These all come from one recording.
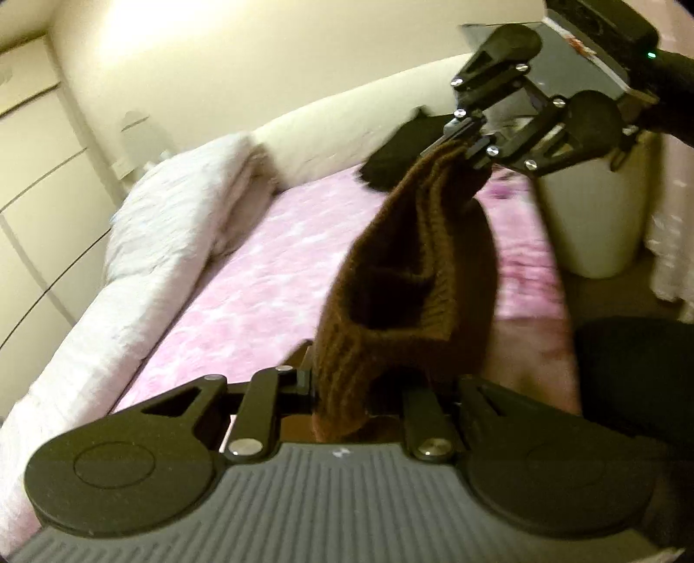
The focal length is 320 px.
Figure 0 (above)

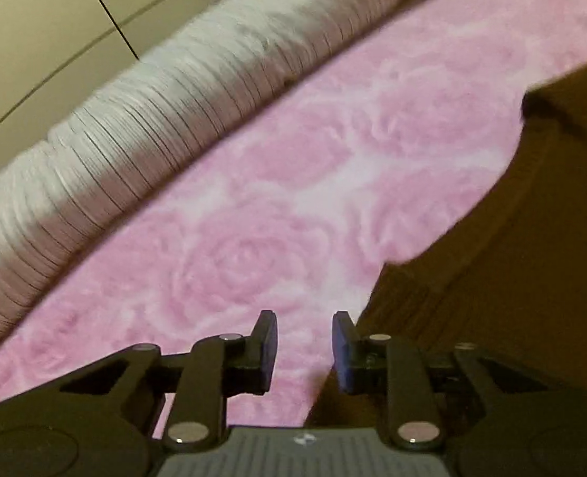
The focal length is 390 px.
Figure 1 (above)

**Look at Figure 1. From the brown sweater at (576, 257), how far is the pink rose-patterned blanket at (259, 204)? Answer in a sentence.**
The vector from the brown sweater at (576, 257) to the pink rose-patterned blanket at (259, 204) has a length of 8.3 inches.

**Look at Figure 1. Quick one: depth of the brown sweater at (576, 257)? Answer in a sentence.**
In camera coordinates, the brown sweater at (576, 257) has a depth of 5.4 inches.

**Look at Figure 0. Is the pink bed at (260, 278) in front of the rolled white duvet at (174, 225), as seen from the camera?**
yep

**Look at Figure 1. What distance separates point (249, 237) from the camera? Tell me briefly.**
The depth of point (249, 237) is 10.3 inches.

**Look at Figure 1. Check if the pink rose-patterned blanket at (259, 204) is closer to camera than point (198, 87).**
yep

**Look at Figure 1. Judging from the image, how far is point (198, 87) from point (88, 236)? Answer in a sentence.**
The real-world distance between point (198, 87) and point (88, 236) is approximately 7.6 inches.

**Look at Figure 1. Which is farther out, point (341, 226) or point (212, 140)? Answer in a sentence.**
Of the two, point (341, 226) and point (212, 140), the farther is point (212, 140).

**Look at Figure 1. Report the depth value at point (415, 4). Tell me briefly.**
Along the camera's viewing axis, point (415, 4) is 19.1 inches out.

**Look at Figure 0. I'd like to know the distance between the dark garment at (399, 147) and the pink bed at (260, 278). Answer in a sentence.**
The distance from the dark garment at (399, 147) to the pink bed at (260, 278) is 17.1 inches.

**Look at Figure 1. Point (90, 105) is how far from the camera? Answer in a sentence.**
The estimated depth of point (90, 105) from the camera is 15.3 inches.

